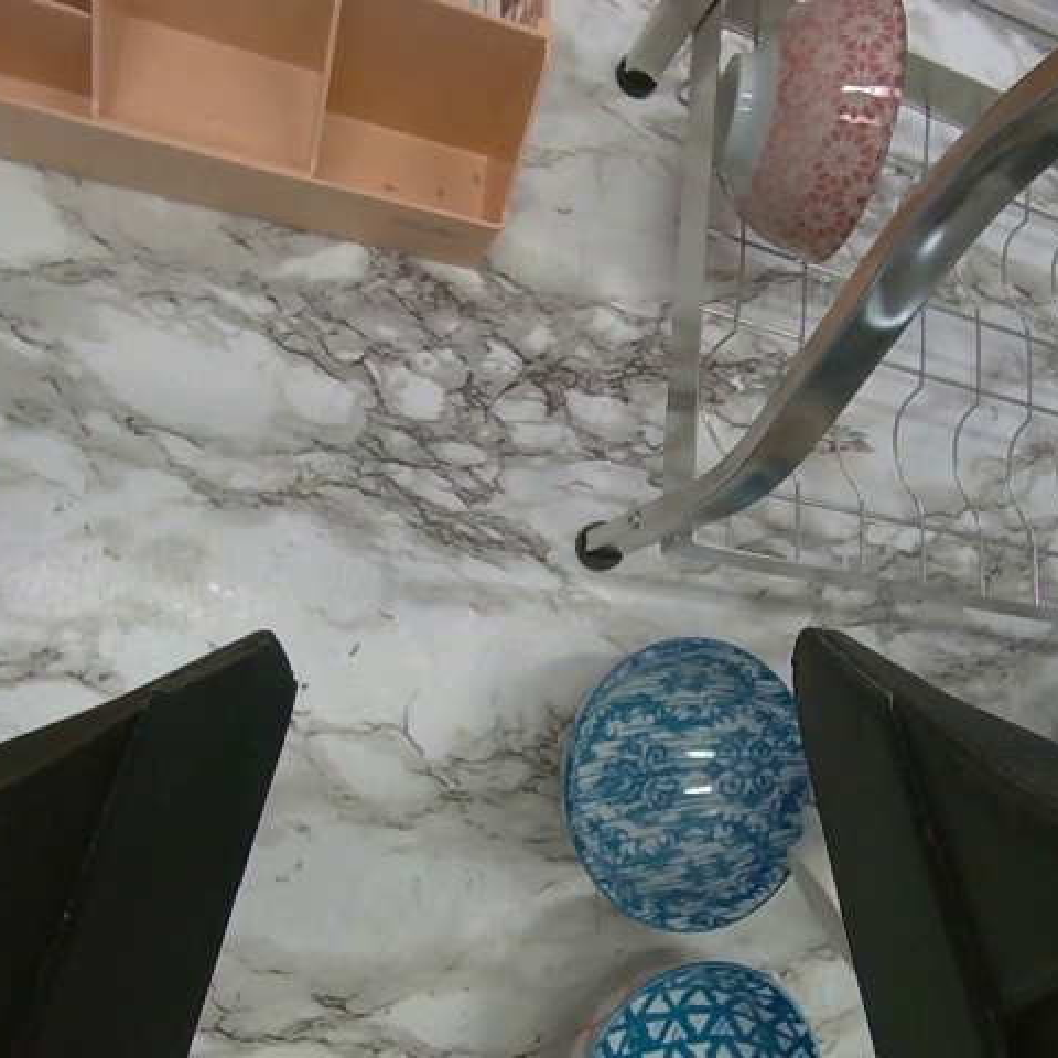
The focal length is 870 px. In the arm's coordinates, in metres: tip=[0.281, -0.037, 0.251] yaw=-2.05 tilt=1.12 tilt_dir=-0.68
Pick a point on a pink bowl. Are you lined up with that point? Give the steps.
Pink bowl: pixel (807, 104)
Going straight down, the gripper lands at: (354, 691)
Gap right in the image ≈ 0.152 m
Gap up in the image ≈ 0.231 m
Image right, in the arm's axes = (cos(yaw), sin(yaw)) = (cos(-2.05), sin(-2.05)) = (-0.461, -0.887)
Image up, in the arm's axes = (-sin(yaw), cos(yaw)) = (0.887, -0.461)
Move = gap right · image right + gap up · image up = 0.152 · (-0.461, -0.887) + 0.231 · (0.887, -0.461) = (0.135, -0.241) m
New position = tip + move = (0.281, -0.037) + (0.135, -0.241) = (0.416, -0.278) m
Length of the move = √(0.135² + (-0.241)²) = 0.276 m
Lined up (within 0.02 m)? 0.276 ≥ 0.02, so no
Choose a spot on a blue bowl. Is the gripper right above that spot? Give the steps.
Blue bowl: pixel (686, 761)
Going straight down, the gripper lands at: (354, 691)
Gap right in the image ≈ 0.152 m
Gap up in the image ≈ -0.033 m
Image right, in the arm's axes = (cos(yaw), sin(yaw)) = (cos(-2.05), sin(-2.05)) = (-0.461, -0.887)
Image up, in the arm's axes = (-sin(yaw), cos(yaw)) = (0.887, -0.461)
Move = gap right · image right + gap up · image up = 0.152 · (-0.461, -0.887) + (-0.033) · (0.887, -0.461) = (-0.099, -0.120) m
New position = tip + move = (0.281, -0.037) + (-0.099, -0.120) = (0.182, -0.157) m
Length of the move = √((-0.099)² + (-0.120)²) = 0.156 m
Lined up (within 0.02 m)? 0.156 ≥ 0.02, so no
